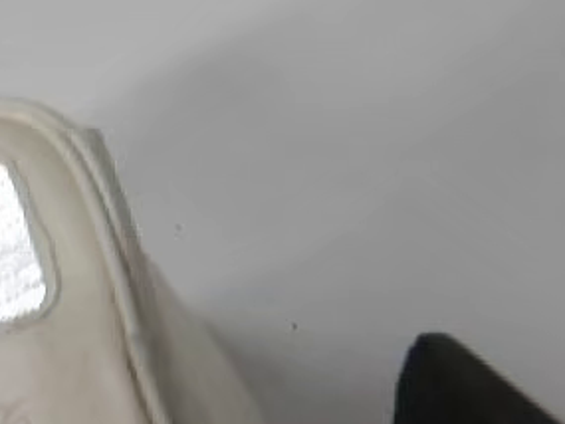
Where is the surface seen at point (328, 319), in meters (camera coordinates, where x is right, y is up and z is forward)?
(0.014, -0.035, 0.317)

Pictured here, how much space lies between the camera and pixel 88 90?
0.388m

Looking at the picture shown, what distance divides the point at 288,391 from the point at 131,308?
5.73 inches

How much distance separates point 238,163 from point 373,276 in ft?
0.223

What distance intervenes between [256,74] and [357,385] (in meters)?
0.130

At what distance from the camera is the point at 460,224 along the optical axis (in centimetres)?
32.3

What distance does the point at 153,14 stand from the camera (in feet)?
1.308

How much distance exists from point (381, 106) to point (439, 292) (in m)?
0.075

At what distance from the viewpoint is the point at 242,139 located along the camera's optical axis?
358 millimetres

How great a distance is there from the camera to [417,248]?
0.322m

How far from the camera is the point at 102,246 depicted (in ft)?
0.588

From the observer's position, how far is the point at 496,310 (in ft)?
1.005

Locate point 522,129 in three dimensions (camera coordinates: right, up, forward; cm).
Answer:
(7.8, 2.7, 33.4)

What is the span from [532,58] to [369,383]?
0.418ft

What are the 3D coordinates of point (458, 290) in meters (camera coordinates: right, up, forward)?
(0.054, -0.024, 0.312)

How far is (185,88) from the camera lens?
1.236 feet

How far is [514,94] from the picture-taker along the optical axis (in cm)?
34.2

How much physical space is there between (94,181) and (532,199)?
0.176m
